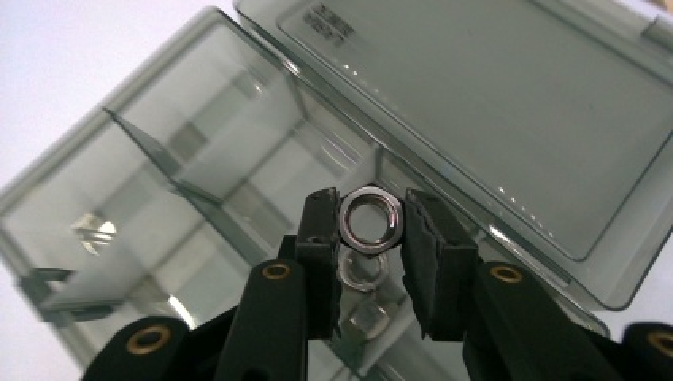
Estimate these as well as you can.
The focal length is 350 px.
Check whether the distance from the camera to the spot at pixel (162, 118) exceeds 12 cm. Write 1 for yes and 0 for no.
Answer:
1
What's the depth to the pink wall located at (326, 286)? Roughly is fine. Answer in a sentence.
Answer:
There isn't a pink wall in this view.
